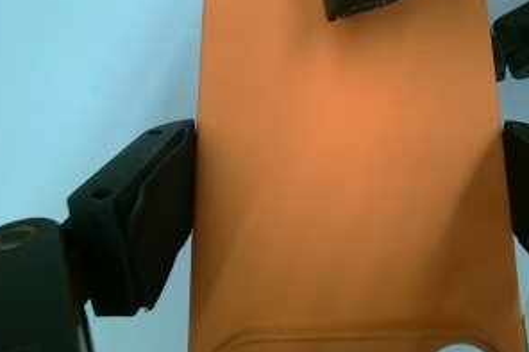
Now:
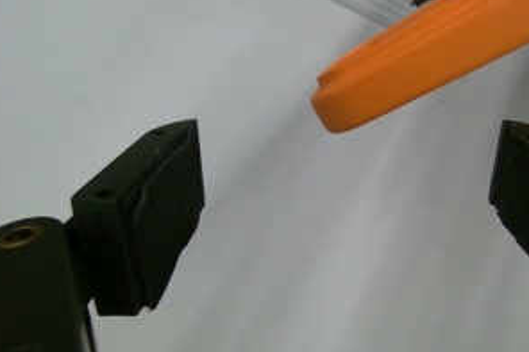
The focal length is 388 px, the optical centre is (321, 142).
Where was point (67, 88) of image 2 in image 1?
out of view
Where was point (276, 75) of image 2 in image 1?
out of view
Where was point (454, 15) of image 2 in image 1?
moved
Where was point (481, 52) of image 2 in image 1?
moved
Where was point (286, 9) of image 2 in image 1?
out of view
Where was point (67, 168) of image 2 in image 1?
out of view
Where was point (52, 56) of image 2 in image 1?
out of view
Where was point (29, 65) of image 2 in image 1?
out of view
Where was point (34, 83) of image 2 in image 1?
out of view
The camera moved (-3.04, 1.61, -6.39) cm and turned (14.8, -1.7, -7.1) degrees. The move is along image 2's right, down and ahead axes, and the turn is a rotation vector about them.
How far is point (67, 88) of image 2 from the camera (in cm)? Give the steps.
In image 1: out of view, so can't triangulate
Estimated depth ≈ 28.1 cm
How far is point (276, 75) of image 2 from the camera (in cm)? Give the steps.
In image 1: out of view, so can't triangulate
Estimated depth ≈ 30.3 cm
